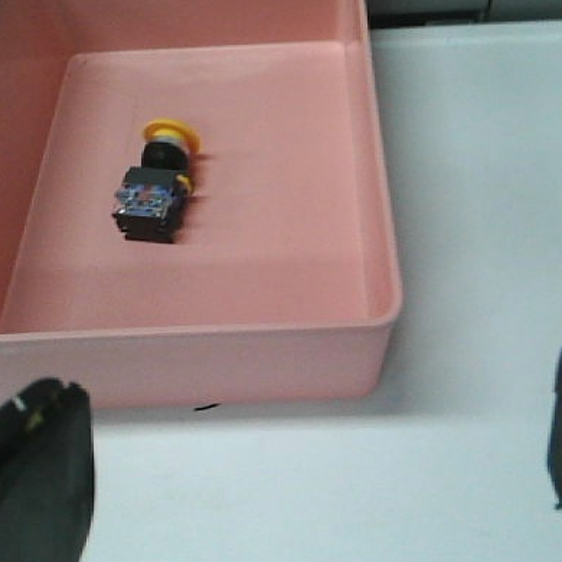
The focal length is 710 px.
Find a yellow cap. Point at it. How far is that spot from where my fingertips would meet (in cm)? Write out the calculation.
Where the fingertips would meet: pixel (319, 424), depth ≈ 11.7 cm
Yellow cap: pixel (159, 127), depth ≈ 46.5 cm
Forward = object depth - fingertip depth = 46.5 - 11.7 = 34.8 cm
Right of the fingertips ≈ -9.6 cm
Down from the fingertips ≈ -9.9 cm
Distance = √(forward² + right² + down²) = √(34.8² + (-9.6)² + (-9.9)²) = 37.4 cm
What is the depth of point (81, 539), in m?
0.112
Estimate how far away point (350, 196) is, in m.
0.466
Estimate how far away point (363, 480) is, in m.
0.359
